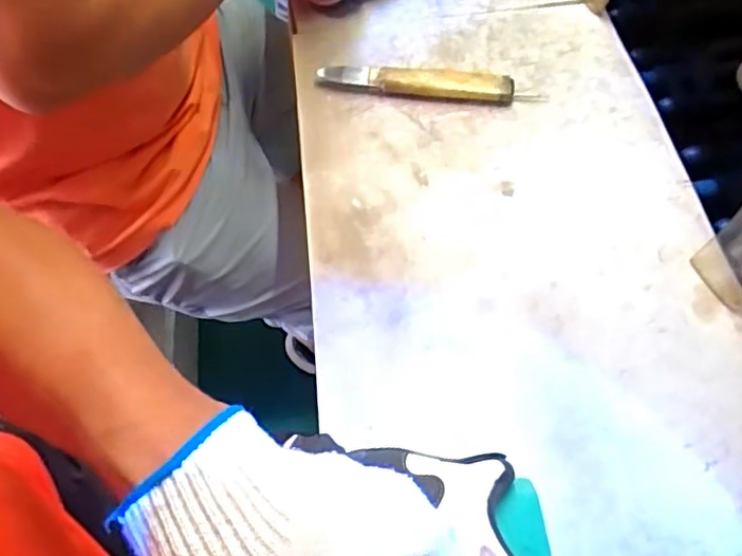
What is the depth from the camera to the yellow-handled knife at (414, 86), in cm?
53.9
